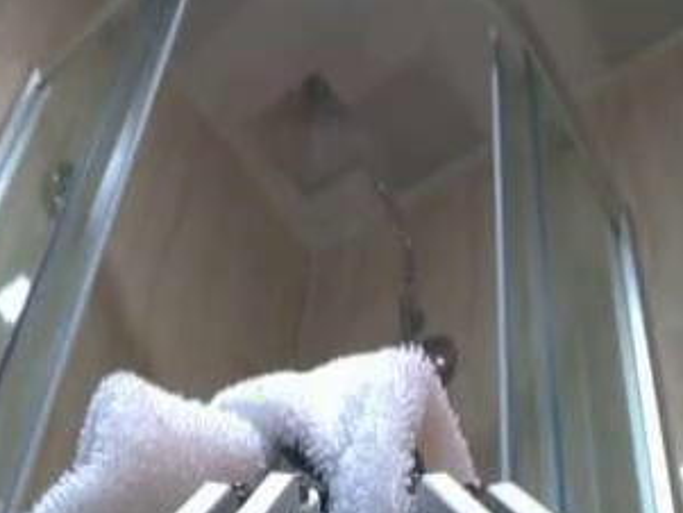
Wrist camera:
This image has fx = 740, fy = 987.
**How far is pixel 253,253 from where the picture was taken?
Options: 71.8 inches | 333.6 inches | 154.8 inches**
71.8 inches

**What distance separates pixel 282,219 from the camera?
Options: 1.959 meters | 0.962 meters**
1.959 meters

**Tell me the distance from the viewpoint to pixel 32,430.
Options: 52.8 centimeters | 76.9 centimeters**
76.9 centimeters

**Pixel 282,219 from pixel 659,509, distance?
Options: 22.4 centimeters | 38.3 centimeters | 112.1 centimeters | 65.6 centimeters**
112.1 centimeters

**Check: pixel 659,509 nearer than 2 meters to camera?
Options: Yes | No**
Yes

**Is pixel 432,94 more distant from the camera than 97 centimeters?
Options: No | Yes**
Yes

